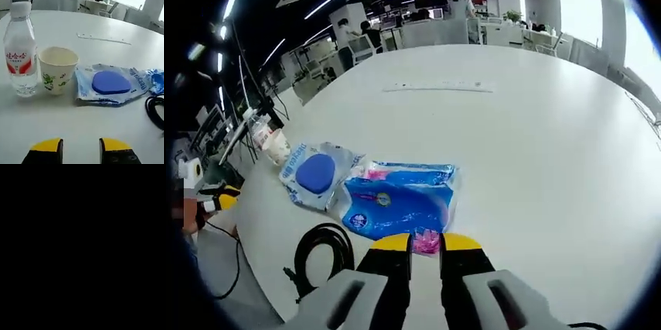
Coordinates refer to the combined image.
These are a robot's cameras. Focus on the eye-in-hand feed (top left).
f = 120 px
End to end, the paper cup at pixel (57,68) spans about 90 mm.
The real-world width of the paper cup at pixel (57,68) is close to 63 mm.
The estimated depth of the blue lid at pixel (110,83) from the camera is 299 mm.
